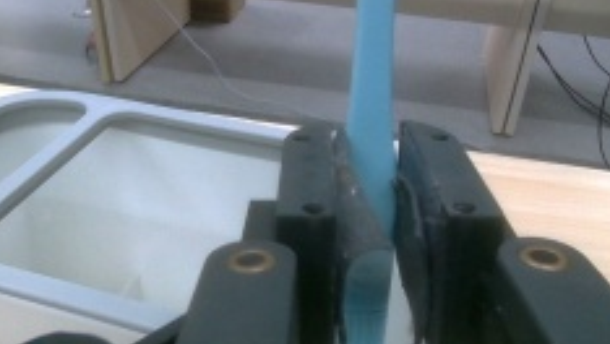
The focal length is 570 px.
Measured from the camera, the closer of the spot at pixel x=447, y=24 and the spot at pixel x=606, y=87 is the spot at pixel x=606, y=87.
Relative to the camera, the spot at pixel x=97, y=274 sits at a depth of 205 millimeters.
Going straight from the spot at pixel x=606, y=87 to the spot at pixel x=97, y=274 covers 1966 millimeters.
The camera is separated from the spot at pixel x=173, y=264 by 208 millimeters.
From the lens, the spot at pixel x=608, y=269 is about 288 millimeters away.
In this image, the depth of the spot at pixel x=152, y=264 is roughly 209 millimeters.
